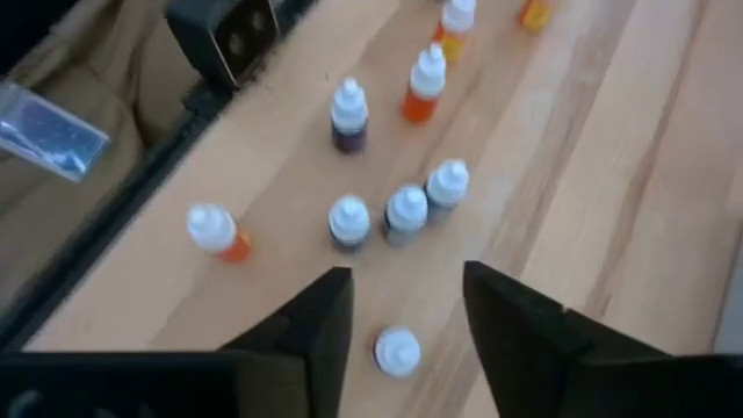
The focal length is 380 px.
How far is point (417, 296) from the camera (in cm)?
18.9
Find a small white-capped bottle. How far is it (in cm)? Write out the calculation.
Pixel: (350, 224)
Opposite edges: (329, 223), (369, 223)
Size in pixels = 369 - 329 = 40 px
Actual size ≈ 1.8 cm
Distance from the camera = focal length * actual size / size in pixels = 380 * 1.8 / 40 = 17.1 cm
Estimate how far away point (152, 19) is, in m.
0.461
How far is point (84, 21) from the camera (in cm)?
42.6
